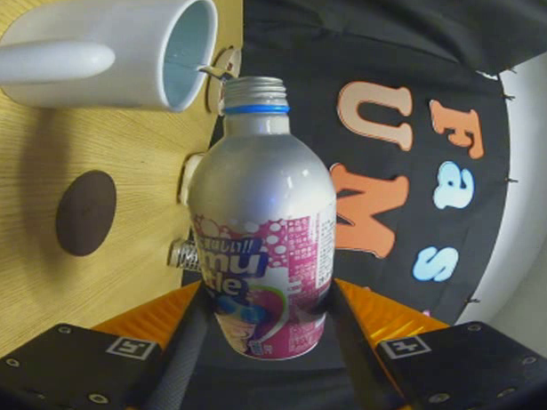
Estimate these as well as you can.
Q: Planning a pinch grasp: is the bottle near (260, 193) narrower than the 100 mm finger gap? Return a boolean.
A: True
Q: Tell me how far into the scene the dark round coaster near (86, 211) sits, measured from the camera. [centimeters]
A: Approx. 26.0 cm
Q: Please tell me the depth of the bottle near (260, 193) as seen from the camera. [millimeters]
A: Approx. 102 mm
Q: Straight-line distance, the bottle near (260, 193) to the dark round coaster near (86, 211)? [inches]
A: Approx. 9.5 in
